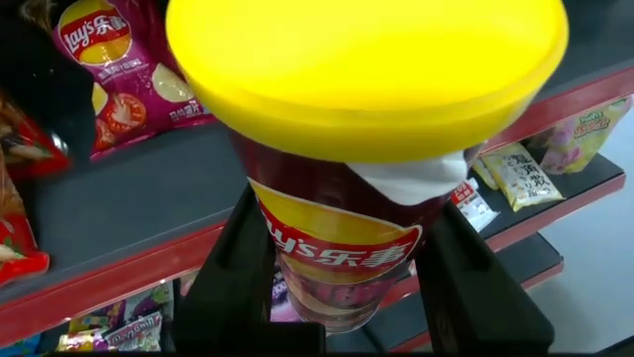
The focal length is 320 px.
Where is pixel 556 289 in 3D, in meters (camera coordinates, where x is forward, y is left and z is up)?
(1.154, -0.872, -0.373)

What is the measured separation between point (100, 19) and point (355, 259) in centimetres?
42.8

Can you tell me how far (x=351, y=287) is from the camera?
0.289ft

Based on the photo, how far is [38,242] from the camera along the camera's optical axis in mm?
330

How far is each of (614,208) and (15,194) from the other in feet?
6.114

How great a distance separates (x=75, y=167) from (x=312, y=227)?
1.487ft

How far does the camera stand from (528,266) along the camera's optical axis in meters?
1.091

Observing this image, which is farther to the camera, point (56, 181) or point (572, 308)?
point (572, 308)

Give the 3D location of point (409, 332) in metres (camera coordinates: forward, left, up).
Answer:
(0.999, -0.293, -0.458)

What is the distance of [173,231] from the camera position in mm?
315

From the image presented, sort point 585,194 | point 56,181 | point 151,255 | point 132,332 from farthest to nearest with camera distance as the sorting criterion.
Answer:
point 585,194, point 132,332, point 56,181, point 151,255

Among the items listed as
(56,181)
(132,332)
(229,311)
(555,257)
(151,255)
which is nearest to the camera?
(229,311)

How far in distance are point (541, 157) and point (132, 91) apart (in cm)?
92.2

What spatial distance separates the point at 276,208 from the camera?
0.067 metres

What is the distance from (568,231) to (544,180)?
0.686 meters

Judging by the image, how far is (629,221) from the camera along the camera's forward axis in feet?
4.286

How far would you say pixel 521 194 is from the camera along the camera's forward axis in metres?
0.770

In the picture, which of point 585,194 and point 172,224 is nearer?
point 172,224

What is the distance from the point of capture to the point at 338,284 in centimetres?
8.6

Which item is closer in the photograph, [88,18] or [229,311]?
[229,311]

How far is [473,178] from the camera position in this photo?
2.595ft

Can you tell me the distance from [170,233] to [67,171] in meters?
0.201

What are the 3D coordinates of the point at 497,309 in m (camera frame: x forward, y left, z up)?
(0.064, -0.037, -0.025)
